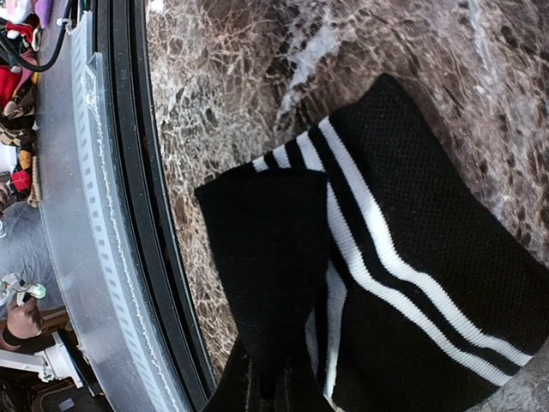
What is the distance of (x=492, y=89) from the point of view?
0.150 ft

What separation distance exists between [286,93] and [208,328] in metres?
0.108

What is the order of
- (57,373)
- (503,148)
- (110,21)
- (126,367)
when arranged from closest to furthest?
(503,148)
(110,21)
(126,367)
(57,373)

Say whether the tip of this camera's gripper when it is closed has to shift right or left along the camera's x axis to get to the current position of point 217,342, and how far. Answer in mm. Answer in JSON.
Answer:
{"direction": "left", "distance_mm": 23}

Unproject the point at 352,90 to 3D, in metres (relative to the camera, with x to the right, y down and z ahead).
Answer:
(0.021, -0.028, 0.066)

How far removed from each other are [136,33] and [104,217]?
0.123 m

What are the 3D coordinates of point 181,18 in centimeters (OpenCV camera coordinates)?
(-3.5, -7.8, 10.2)

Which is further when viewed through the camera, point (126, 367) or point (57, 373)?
point (57, 373)

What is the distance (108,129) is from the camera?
16.0 cm

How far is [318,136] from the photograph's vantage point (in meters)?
0.072

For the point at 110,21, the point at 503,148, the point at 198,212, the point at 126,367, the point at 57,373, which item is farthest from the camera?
the point at 57,373

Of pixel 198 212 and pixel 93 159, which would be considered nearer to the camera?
pixel 198 212

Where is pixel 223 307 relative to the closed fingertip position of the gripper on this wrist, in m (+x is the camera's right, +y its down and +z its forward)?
(-0.018, -0.009, 0.025)

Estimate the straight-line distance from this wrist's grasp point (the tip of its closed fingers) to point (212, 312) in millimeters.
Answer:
39

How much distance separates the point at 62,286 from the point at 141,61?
0.488 m

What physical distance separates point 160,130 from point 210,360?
11.6 centimetres

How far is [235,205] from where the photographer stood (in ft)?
0.243

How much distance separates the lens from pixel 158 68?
118mm

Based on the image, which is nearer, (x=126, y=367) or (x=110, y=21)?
(x=110, y=21)

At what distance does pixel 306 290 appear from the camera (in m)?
0.072

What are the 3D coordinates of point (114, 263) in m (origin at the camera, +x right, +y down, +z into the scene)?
(-0.108, 0.041, 0.188)

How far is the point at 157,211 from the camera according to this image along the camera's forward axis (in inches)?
5.50

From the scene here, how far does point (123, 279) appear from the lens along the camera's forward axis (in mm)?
181

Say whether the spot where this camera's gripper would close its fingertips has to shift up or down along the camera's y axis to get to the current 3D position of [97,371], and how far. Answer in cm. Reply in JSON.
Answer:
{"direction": "down", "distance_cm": 26.1}

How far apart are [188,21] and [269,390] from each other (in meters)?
0.132

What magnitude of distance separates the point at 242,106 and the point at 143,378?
0.249 meters

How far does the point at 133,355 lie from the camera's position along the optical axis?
21.7cm
